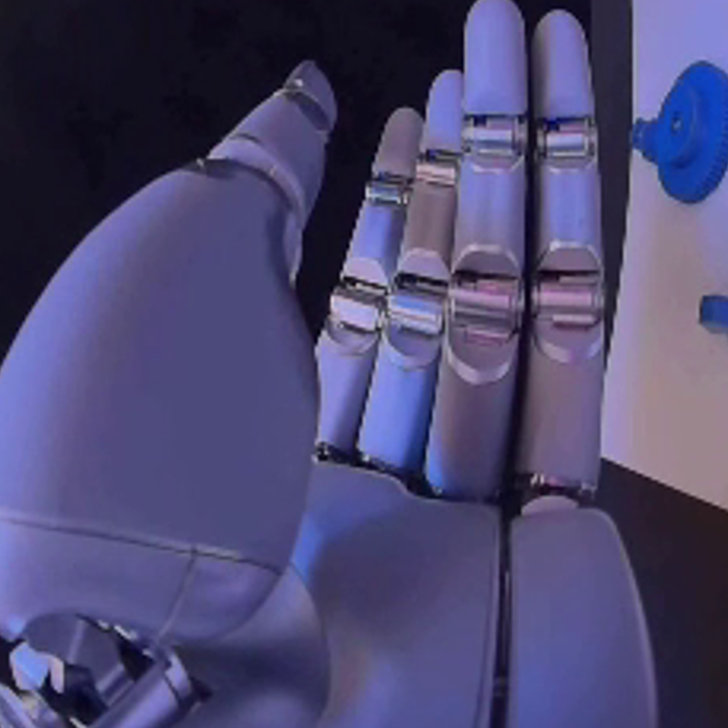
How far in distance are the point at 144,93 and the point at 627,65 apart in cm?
71.1

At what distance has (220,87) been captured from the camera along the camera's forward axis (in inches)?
23.66

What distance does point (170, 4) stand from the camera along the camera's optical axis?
59.6 centimetres

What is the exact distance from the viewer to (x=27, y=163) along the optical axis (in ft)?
2.08

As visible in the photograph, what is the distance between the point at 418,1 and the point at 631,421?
580mm

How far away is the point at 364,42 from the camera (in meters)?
0.58

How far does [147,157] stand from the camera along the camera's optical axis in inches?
24.27

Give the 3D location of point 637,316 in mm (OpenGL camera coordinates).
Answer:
(170, 13, -246)

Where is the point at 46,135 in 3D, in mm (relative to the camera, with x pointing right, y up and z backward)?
(-617, 330, -629)

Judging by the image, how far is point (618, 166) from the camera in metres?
0.27

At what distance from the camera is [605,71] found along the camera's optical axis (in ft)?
0.93

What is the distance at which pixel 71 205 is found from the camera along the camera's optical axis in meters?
0.63

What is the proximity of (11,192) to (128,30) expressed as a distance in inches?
14.62

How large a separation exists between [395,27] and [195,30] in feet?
1.15

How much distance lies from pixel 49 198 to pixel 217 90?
38.0 centimetres

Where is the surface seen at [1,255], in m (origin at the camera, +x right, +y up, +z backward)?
(-0.718, 0.131, -0.649)

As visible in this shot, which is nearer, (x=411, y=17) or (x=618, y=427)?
(x=618, y=427)

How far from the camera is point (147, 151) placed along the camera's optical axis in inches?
24.24

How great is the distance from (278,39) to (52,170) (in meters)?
0.48
